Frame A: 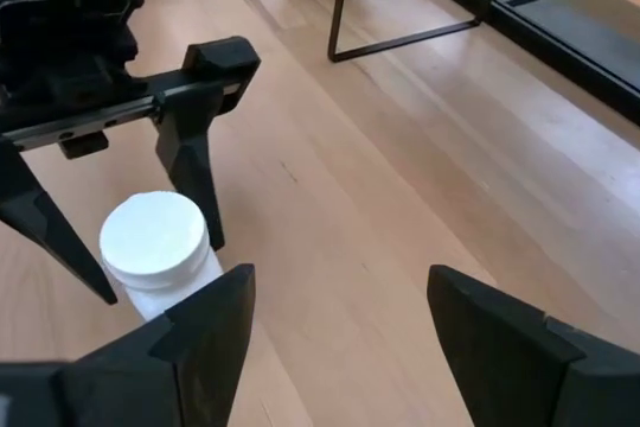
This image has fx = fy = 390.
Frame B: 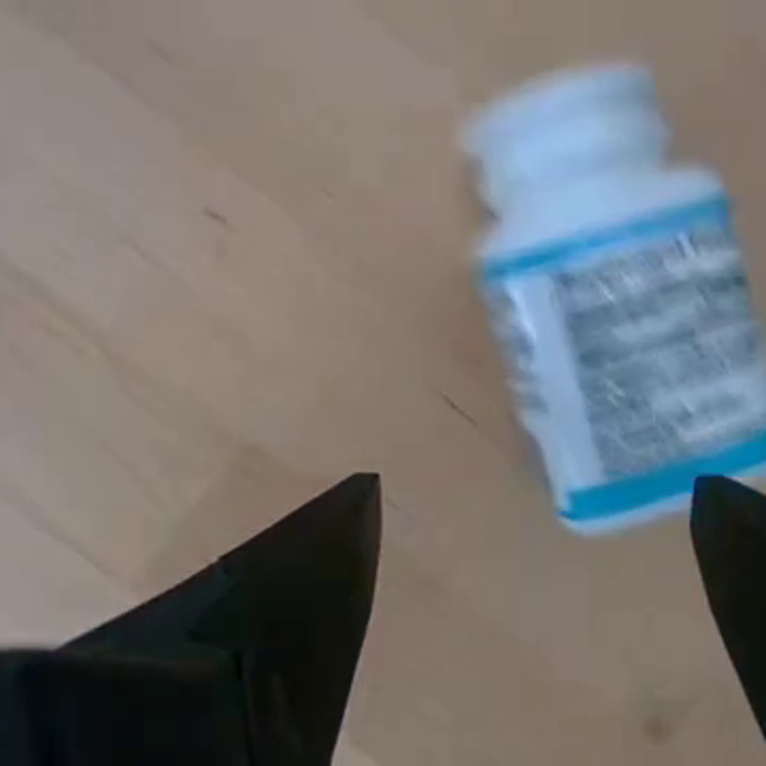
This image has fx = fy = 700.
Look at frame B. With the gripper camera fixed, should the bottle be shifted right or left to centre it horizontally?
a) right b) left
b

